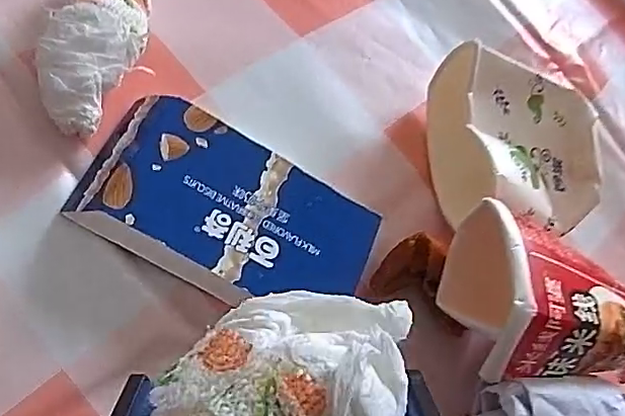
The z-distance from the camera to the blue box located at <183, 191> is 21 cm.
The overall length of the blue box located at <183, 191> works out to 10 cm.
